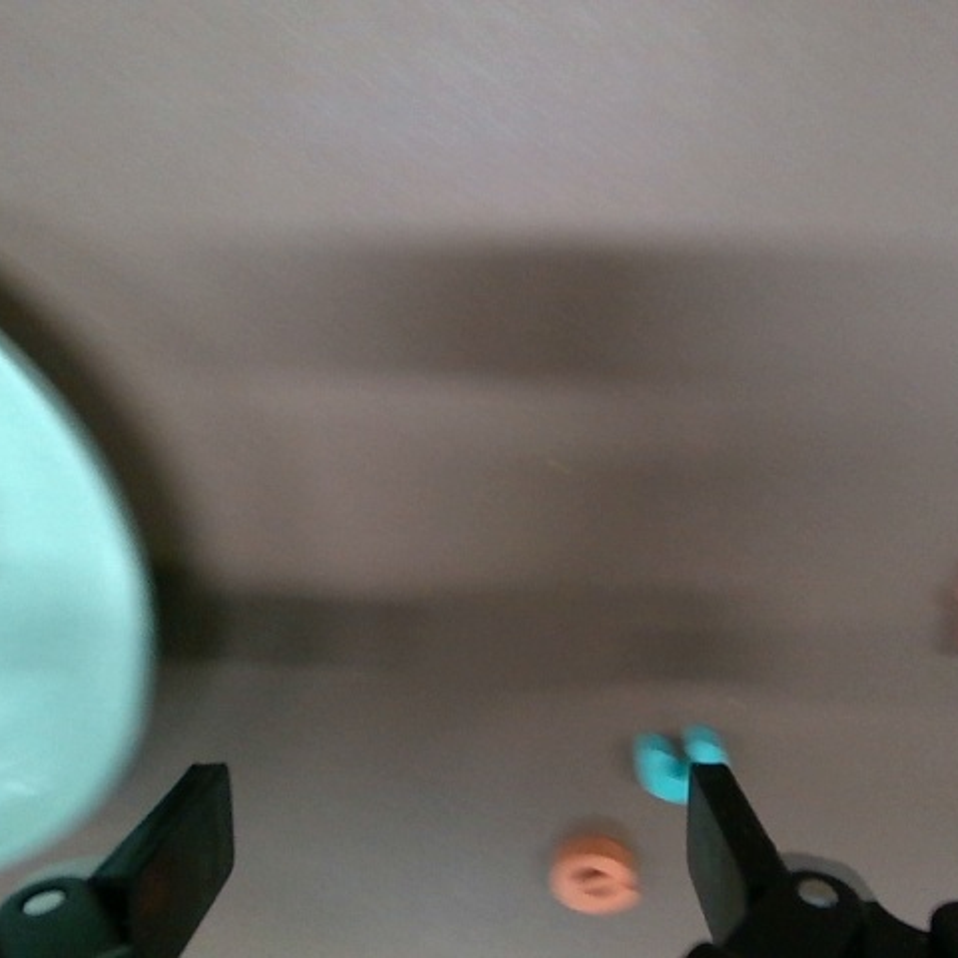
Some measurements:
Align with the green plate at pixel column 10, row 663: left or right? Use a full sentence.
The green plate lies to the gripper's left.
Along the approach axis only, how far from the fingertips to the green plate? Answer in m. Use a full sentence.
The forward distance from the fingertips along the gripper's pointing direction to the green plate is 0.052 metres.
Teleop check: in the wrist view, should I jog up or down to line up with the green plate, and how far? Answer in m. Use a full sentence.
In the eye-in-hand camera, the up/down gap between the gripper's aim and the green plate is 0.008 metres up.
